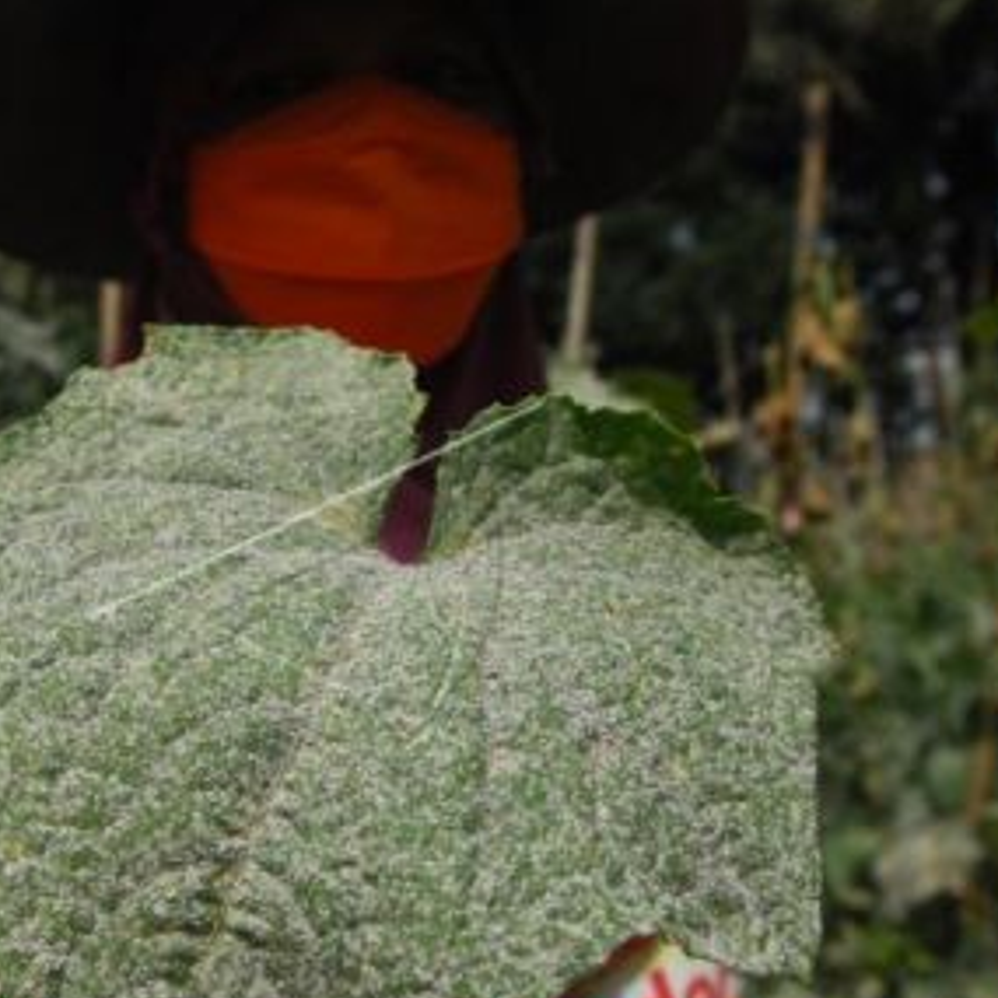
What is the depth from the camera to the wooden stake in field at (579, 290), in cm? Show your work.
Opposite edges: (585, 217), (573, 368)
Actual size parallel to the image plane ≈ 18.5 cm
Apparent size = √((585 − 573)² + (368 − 217)²) = 151 px
Focal length ≈ 1630 px
Depth = focal length × actual size ÷ apparent size = 1630 × 18.5 ÷ 151 = 199.7 cm
